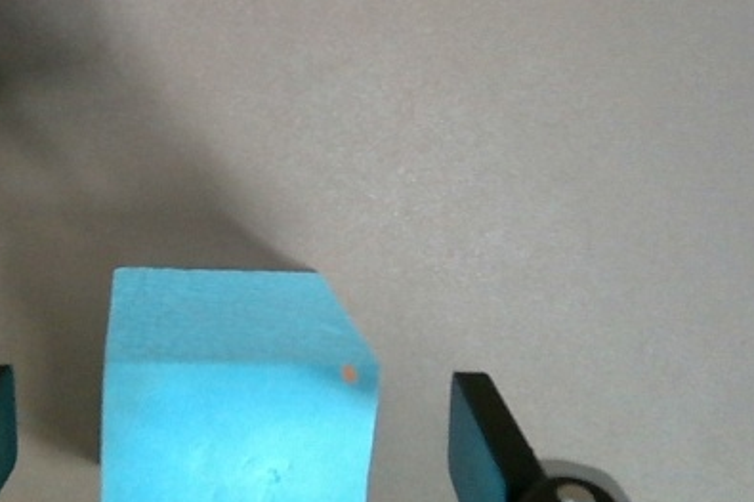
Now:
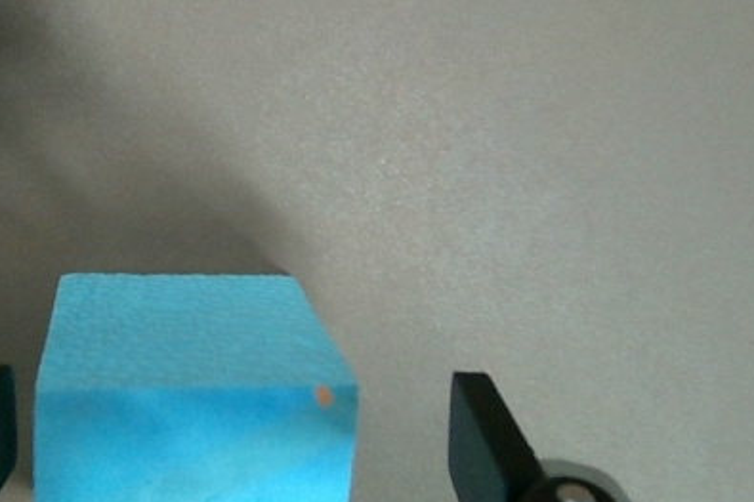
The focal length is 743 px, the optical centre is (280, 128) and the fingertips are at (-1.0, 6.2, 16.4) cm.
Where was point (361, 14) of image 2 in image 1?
[384, 39]
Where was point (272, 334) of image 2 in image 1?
[303, 323]
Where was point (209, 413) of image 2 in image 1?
[250, 387]
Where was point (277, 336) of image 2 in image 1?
[308, 324]
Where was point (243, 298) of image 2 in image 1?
[276, 291]
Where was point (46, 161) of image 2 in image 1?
[103, 167]
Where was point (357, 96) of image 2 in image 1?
[379, 112]
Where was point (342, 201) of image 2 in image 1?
[365, 206]
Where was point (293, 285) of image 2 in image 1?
[320, 281]
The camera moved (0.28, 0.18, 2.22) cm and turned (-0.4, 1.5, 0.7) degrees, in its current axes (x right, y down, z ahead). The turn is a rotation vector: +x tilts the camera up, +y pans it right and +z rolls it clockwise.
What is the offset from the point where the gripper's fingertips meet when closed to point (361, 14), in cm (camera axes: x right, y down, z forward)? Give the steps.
Match in image 1: (384, 39)
Lens distortion: small
Corrected for the turn = (384, 39) rotated by (0.4, -1.5, -0.7) degrees = (363, 33)
Disparity in y = 33 - 14 = 19 px
Pixels from centre = 33 - 128 = -95 px
Depth = (focal length * move down - pixels from centre * move ahead) / disparity = (743 * 0.18 - (-95) * 2.22) / 19 = (133.74 - (-210.9)) / 19 = 344.64 / 19 = 18.1 cm
Right of the camera = (x - centre x) * depth / focal length = (361 - 280) * 18.1 / 743 = 2.0 cm
Down from the camera = (y - centre y) * depth / focal length = (14 - 128) * 18.1 / 743 = -2.8 cm
Offset = (right, down, depth) - fingertips = (2.0, -2.8, 18.1) - (-1.0, 6.2, 16.4) = (3.0, -9.0, 1.7) cm
Would the fingertips close on that exact spot? no
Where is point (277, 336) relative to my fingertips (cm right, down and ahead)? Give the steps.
Match in image 1: (308, 324)
Lens distortion: small
Corrected for the turn = (308, 324) rotated by (0.4, -1.5, -0.7) degrees = (291, 318)
Disparity in y = 318 - 336 = -18 px
Pixels from centre = 318 - 128 = 190 px
Depth = (focal length * move down - pixels from centre * move ahead) / disparity = (743 * 0.18 - 190 * 2.22) / (-18) = (133.74 - 421.8) / (-18) = -288.06 / (-18) = 16.0 cm
Right of the camera = (x - centre x) * depth / focal length = (277 - 280) * 16.0 / 743 = -0.1 cm
Down from the camera = (y - centre y) * depth / focal length = (336 - 128) * 16.0 / 743 = 4.5 cm
Offset = (right, down, depth) - fingertips = (-0.1, 4.5, 16.0) - (-1.0, 6.2, 16.4) = (0.9, -1.7, -0.4) cm
Would the fingertips close on that exact spot? maybe
